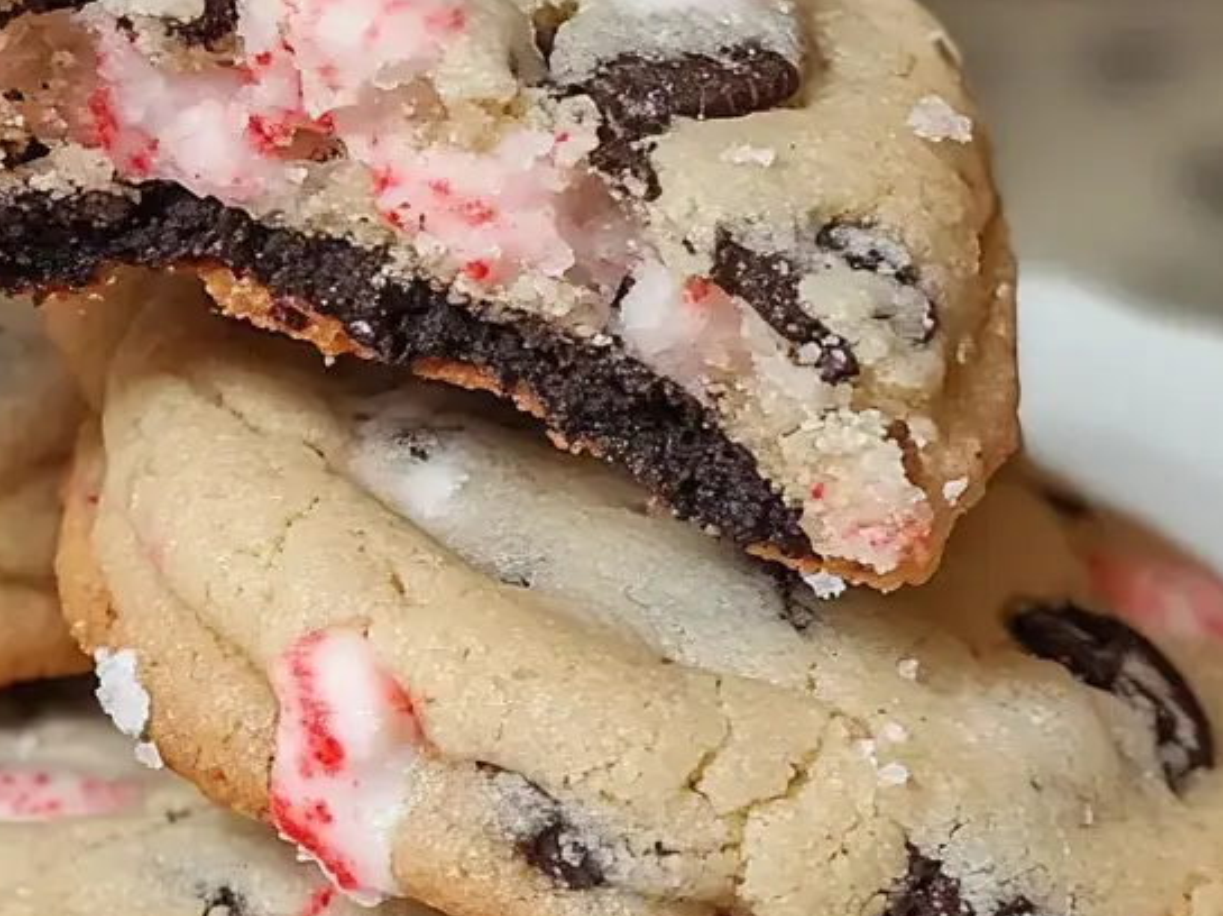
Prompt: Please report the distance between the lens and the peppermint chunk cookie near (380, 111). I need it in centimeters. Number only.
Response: 23.6

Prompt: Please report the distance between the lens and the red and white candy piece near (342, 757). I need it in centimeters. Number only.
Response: 22.9

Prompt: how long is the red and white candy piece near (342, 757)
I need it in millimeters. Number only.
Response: 15

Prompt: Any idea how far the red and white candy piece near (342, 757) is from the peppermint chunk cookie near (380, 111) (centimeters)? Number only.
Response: 3.7

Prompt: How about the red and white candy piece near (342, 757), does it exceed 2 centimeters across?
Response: no

